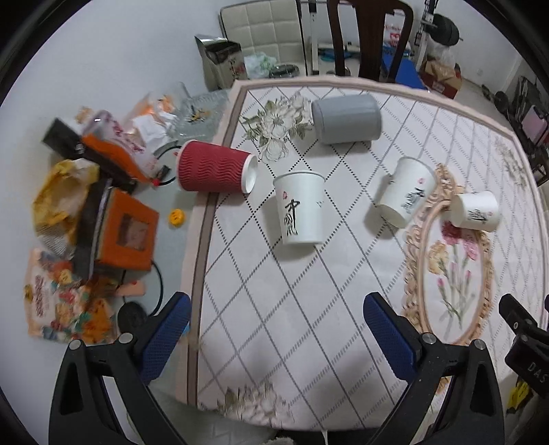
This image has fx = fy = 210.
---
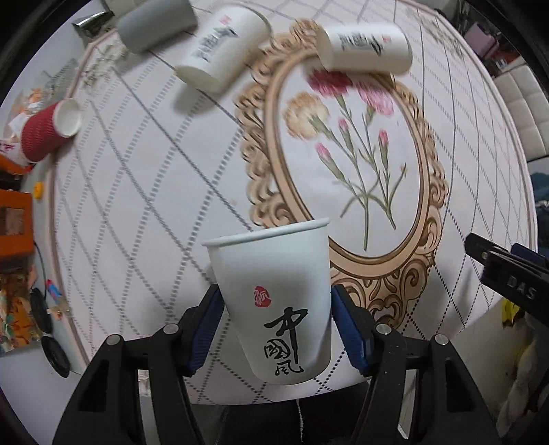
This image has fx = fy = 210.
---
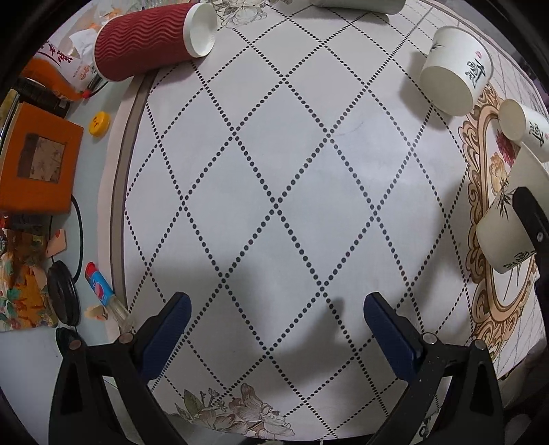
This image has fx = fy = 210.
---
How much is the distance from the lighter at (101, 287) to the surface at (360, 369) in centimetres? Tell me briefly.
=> 24.5 centimeters
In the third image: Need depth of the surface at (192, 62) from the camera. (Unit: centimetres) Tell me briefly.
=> That's 14.6 centimeters.
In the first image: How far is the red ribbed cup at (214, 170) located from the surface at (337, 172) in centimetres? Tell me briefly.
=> That's roughly 19.4 centimeters.
